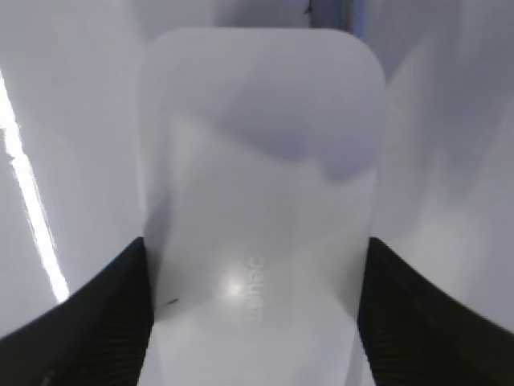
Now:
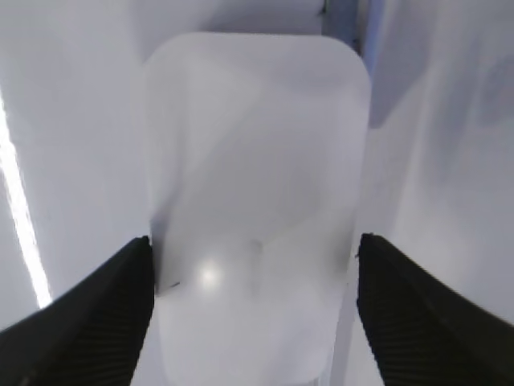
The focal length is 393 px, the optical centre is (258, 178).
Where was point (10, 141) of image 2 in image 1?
[24, 152]
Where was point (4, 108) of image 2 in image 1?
[16, 120]
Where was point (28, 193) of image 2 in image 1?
[43, 201]
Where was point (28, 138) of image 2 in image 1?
[40, 148]
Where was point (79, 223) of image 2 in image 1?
[93, 228]
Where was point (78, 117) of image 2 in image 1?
[85, 124]
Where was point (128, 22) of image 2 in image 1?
[127, 30]
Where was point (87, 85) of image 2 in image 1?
[92, 94]
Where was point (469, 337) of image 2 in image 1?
on the gripper
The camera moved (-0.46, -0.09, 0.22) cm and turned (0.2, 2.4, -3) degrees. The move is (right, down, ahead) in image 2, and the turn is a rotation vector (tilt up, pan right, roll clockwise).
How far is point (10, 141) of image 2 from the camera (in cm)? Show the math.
Match in image 1: (24, 152)
Lens distortion: small
Corrected for the turn = (24, 152) rotated by (-0.2, -2.4, 3) degrees = (3, 140)
Disparity in x = 3 - 10 = -7 px, too small to triangulate
Depth by eye: about 15.2 cm
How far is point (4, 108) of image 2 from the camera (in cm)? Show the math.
Match in image 1: (16, 120)
Lens distortion: small
Corrected for the turn = (16, 120) rotated by (-0.2, -2.4, 3) degrees = (-4, 106)
Disparity in x = -4 - 4 = -8 px, too small to triangulate
Depth by eye: about 14.7 cm
